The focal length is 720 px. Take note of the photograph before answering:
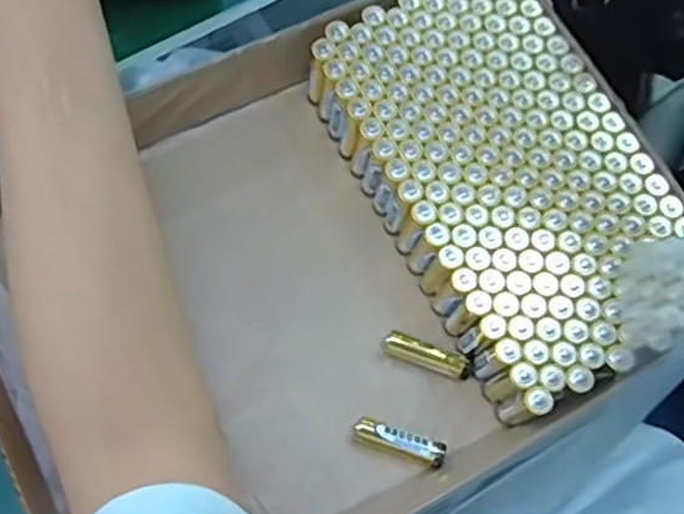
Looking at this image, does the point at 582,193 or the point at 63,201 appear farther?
the point at 582,193

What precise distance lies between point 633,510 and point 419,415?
161 mm

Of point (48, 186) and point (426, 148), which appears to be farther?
point (426, 148)

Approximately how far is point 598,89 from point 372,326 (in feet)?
0.606

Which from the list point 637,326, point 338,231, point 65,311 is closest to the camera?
point 65,311

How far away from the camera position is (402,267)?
43.1 cm

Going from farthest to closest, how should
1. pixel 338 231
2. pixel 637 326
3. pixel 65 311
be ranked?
pixel 338 231
pixel 637 326
pixel 65 311

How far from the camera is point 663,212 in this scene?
0.413 m

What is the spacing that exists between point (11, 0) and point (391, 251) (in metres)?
0.239

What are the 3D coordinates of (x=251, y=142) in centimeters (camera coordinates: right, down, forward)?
(-5.7, -7.1, 45.0)

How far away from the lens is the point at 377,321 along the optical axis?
417mm

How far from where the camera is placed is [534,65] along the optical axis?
0.437 meters

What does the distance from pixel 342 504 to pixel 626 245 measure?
204 millimetres

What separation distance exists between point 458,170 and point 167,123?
17.1 centimetres

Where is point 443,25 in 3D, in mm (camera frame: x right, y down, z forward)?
(58, -133, 438)

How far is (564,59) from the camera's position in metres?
0.438

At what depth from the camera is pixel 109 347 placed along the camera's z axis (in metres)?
0.319

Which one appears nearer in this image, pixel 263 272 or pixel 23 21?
pixel 23 21

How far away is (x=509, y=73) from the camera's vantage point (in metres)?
0.434

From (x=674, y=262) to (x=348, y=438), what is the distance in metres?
0.195

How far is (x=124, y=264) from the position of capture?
332mm

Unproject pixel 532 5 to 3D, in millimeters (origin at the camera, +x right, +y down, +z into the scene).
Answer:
(110, -146, 451)

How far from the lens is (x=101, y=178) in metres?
0.333
